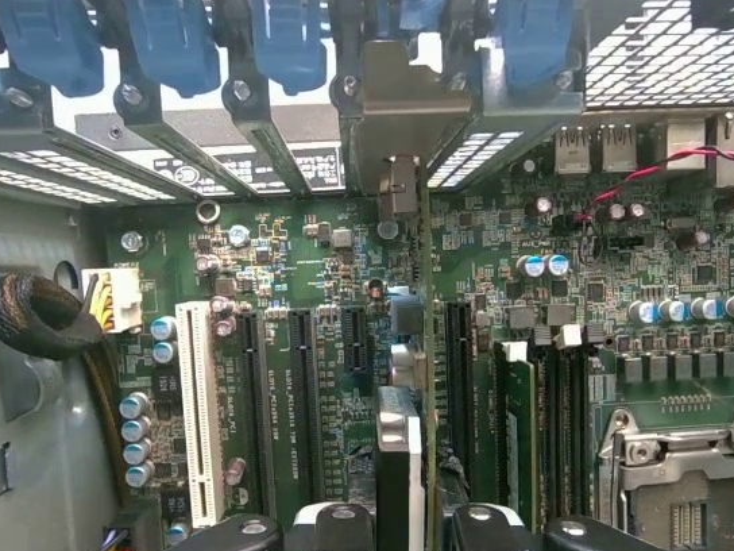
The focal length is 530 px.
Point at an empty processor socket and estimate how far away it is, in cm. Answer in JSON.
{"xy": [684, 481], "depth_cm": 21.9}
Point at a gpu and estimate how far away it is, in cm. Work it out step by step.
Position in the image: (400, 478)
Opposite edges: (377, 501), (424, 501)
Size in pixels = 424 - 377 = 47 px
Physical size ≈ 1.1 cm
Depth = focal length · physical size / size in pixels = 530 · 1.1 / 47 = 12.4 cm
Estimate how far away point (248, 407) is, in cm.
21.2
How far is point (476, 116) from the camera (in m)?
0.104
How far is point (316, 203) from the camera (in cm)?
20.9
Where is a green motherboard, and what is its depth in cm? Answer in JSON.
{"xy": [311, 247], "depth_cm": 21.0}
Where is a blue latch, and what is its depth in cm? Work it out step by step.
Position in the image: (162, 33)
Opposite edges: (136, 47), (211, 27)
Size in pixels = √((211 - 136)² + (47 - 27)²) = 78 px
Physical size ≈ 1.3 cm
Depth = focal length · physical size / size in pixels = 530 · 1.3 / 78 = 8.8 cm
